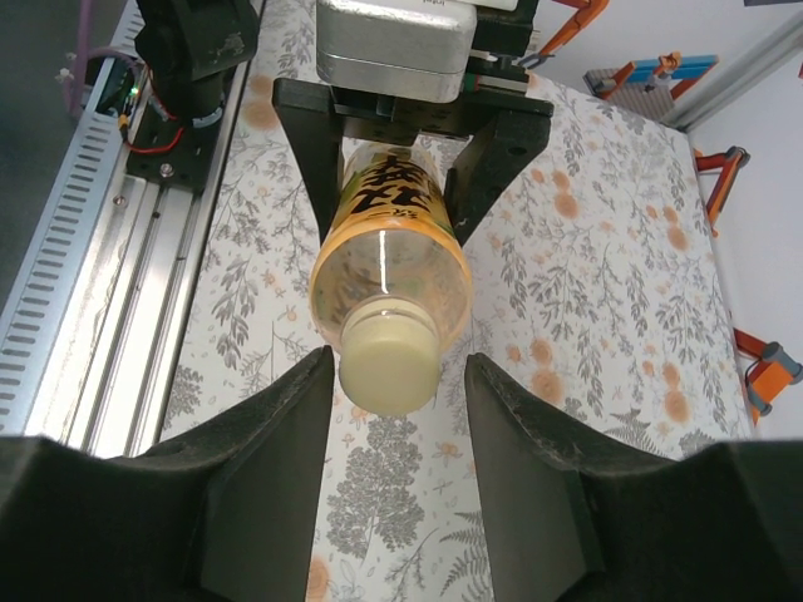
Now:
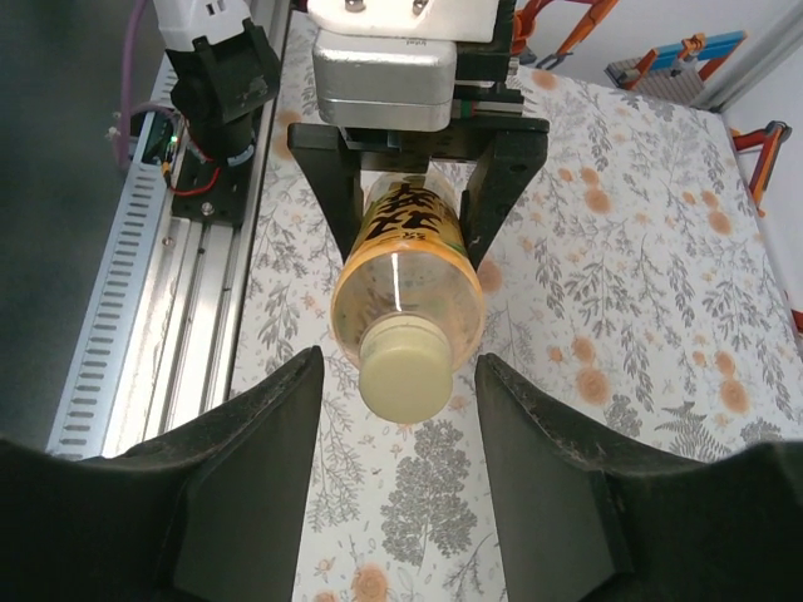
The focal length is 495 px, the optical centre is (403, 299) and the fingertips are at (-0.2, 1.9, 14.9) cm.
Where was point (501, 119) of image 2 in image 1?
[505, 97]
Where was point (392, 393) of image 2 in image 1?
[375, 382]
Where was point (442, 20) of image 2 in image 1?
out of view
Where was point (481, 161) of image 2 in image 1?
[476, 139]
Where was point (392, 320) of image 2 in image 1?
[379, 303]
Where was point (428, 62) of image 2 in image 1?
[446, 24]
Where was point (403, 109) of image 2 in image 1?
[411, 75]
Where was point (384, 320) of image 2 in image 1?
[370, 302]
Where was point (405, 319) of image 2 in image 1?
[394, 303]
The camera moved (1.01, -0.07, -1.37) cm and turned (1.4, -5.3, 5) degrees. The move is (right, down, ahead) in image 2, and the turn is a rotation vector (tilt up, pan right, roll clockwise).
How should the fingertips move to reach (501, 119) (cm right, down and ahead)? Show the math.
Match in image 1: (505, 97)
Lens distortion: small
Without the rotation = (505, 97) rotated by (-1.4, 5.3, -5) degrees = (535, 97)
Parallax in x = 535 - 501 = 34 px
Pixels from centre = 535 - 403 = 132 px
Depth = (focal length * move right - pixels from centre * move ahead) / parallax = (495 * 1.01 - 132 * (-1.37)) / 34 = (499.95 - (-180.84)) / 34 = 680.79 / 34 = 20.0 cm
Right of the camera = (x - centre x) * depth / focal length = (501 - 403) * 20.0 / 495 = 4.0 cm
Down from the camera = (y - centre y) * depth / focal length = (119 - 299) * 20.0 / 495 = -7.3 cm
From the fingertips = (right, down, depth) - fingertips = (4.0, -7.3, 20.0) - (-0.2, 1.9, 14.9) = (4.2, -9.2, 5.1) cm
Between the fingers? no
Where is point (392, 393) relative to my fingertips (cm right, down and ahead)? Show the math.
Match in image 1: (375, 382)
Lens distortion: small
Without the rotation = (375, 382) rotated by (-1.4, 5.3, -5) degrees = (429, 395)
Parallax in x = 429 - 392 = 37 px
Pixels from centre = 429 - 403 = 26 px
Depth = (focal length * move right - pixels from centre * move ahead) / parallax = (495 * 1.01 - 26 * (-1.37)) / 37 = (499.95 - (-35.62)) / 37 = 535.57 / 37 = 14.5 cm
Right of the camera = (x - centre x) * depth / focal length = (392 - 403) * 14.5 / 495 = -0.3 cm
Down from the camera = (y - centre y) * depth / focal length = (393 - 299) * 14.5 / 495 = 2.8 cm
From the fingertips = (right, down, depth) - fingertips = (-0.3, 2.8, 14.5) - (-0.2, 1.9, 14.9) = (-0.1, 0.9, -0.4) cm
Between the fingers? yes
